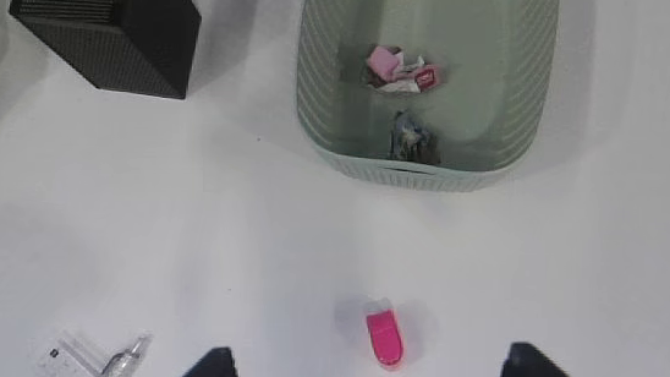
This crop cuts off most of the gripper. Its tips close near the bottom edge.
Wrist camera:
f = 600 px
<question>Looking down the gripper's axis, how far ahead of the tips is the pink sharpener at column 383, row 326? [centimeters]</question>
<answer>23.5 centimetres</answer>
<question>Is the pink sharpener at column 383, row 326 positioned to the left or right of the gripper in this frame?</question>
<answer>right</answer>
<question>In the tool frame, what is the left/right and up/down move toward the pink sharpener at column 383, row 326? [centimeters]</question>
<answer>1.6 centimetres to the right / 14.5 centimetres down</answer>
